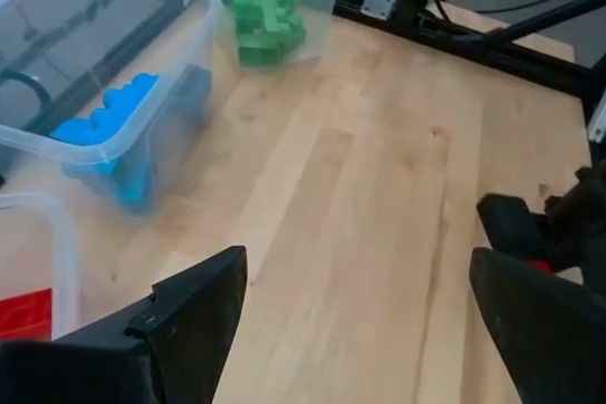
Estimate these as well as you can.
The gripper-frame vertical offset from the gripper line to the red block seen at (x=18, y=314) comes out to 13.4 cm down.
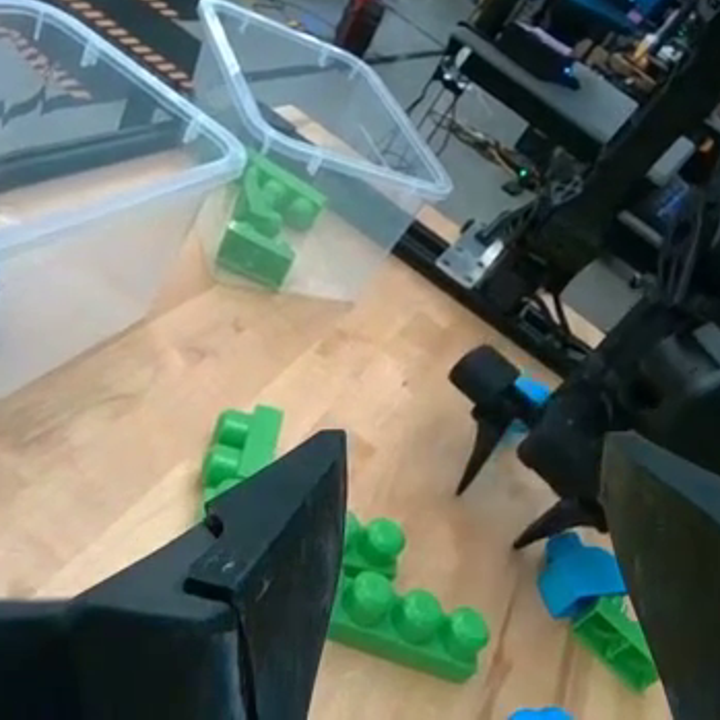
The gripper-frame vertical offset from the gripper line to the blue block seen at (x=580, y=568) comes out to 25.9 cm down.
